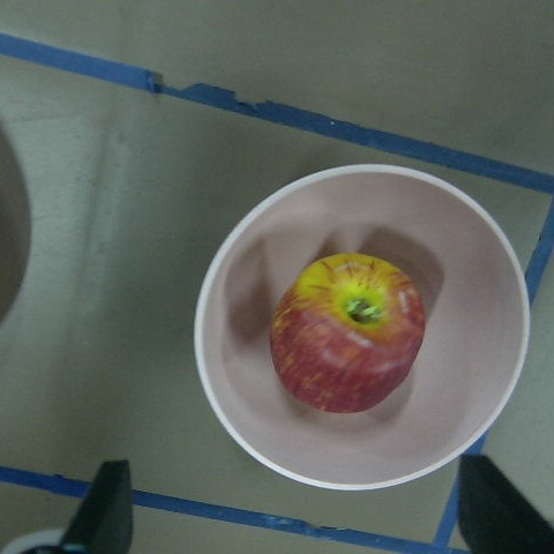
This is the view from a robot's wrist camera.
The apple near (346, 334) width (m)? about 0.07 meters
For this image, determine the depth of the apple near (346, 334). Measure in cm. about 24 centimeters
